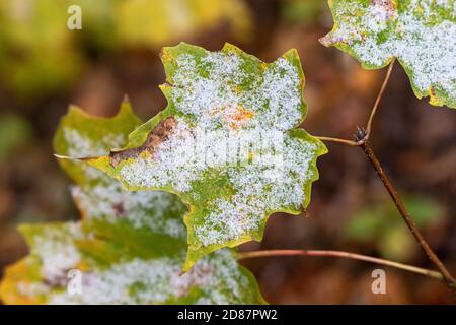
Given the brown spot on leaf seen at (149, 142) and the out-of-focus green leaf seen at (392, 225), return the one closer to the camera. brown spot on leaf
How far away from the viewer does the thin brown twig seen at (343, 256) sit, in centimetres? 26.9
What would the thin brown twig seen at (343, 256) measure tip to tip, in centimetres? 5.8
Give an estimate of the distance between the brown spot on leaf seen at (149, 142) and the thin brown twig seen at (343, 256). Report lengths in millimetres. 69
